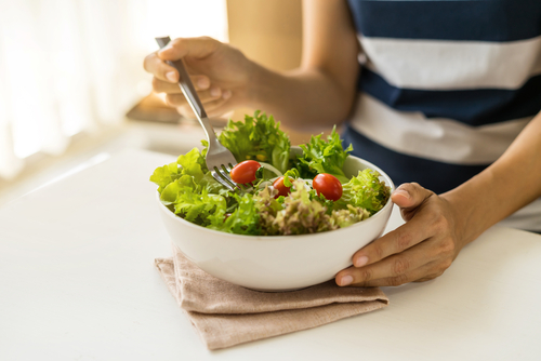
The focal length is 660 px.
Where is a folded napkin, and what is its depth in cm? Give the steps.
Location: (256, 308)
Edges: (170, 291), (384, 306)
Span in the image = √((384 - 170)² + (306 - 291)²) = 215 px
True span ≈ 17.8 cm
Distance from the camera = focal length · true span / span in the image = 660 · 17.8 / 215 = 54.6 cm
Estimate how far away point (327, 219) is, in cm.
51.2
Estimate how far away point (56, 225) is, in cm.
69.4
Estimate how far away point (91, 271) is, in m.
0.610
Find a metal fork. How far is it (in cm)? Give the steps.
Location: (215, 147)
Edges: (163, 37), (234, 190)
Span in the image = √((234 - 163)² + (190 - 37)²) = 169 px
True span ≈ 16.8 cm
Distance from the camera = focal length · true span / span in the image = 660 · 16.8 / 169 = 65.6 cm
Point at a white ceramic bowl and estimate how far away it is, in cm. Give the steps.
Location: (278, 249)
Edges: (183, 253), (382, 231)
Span in the image = √((382 - 183)² + (253 - 231)²) = 200 px
True span ≈ 15.7 cm
Distance from the camera = focal length · true span / span in the image = 660 · 15.7 / 200 = 51.8 cm
